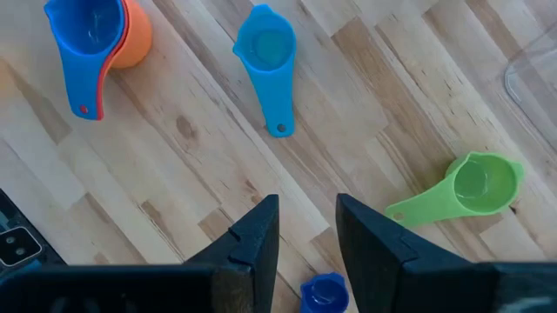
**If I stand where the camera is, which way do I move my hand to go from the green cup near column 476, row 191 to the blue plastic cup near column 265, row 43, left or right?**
Left.

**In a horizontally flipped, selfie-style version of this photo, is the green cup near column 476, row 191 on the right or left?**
Left.

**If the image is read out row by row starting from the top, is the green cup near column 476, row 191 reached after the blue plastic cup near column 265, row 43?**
Yes.

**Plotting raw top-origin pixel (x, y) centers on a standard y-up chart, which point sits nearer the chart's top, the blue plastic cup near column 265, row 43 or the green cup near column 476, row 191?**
The green cup.

